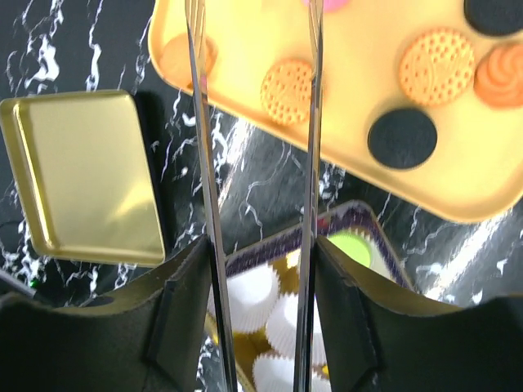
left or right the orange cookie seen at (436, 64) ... Right.
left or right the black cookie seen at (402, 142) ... Right.
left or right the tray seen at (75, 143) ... Left.
